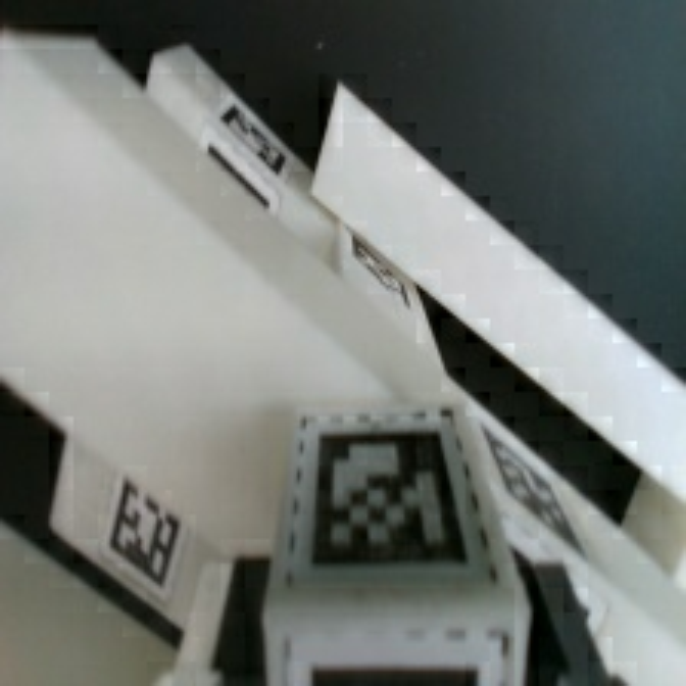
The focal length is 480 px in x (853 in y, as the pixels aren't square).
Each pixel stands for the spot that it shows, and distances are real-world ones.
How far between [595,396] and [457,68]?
79mm

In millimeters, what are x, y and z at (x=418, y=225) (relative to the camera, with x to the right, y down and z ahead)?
(22, -20, 153)

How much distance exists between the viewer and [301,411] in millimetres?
87

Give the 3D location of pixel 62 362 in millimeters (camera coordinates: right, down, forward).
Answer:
(-50, 3, 86)

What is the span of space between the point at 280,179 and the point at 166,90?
0.116 feet

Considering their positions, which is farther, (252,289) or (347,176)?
(347,176)

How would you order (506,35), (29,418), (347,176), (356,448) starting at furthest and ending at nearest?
(29,418)
(506,35)
(347,176)
(356,448)

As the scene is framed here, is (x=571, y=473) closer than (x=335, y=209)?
No

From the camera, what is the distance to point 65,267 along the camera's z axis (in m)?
0.083

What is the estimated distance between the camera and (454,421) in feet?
0.258

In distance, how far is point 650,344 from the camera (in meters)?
0.193

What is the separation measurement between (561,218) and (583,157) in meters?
0.014

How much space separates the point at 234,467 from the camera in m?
0.090

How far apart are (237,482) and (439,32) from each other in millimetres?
123

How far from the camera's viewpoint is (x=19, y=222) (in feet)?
0.267

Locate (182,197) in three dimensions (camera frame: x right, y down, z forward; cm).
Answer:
(-2.9, -1.4, 8.4)

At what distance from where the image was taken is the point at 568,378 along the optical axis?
0.532ft

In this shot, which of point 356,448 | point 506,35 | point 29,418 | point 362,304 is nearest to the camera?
point 356,448

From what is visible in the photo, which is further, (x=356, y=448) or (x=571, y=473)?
(x=571, y=473)

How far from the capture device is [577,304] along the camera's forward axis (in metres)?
0.160

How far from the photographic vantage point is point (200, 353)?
8.7 centimetres
